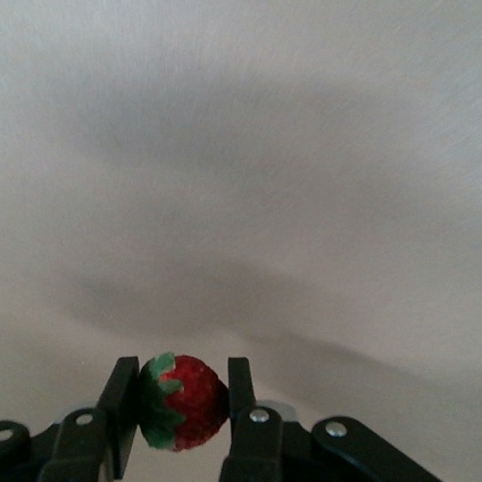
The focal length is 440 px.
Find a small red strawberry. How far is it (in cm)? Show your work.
Pixel: (184, 398)
Opposite edges: (182, 449), (185, 355)
Size in pixels = sqrt((185 - 182)**2 + (449 - 355)**2) = 94 px
Real size ~ 2.9 cm
Depth = focal length * real size / size in pixels = 440 * 2.9 / 94 = 13.6 cm
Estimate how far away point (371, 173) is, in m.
0.172
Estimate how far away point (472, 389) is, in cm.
17.5
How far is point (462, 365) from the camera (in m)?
0.174
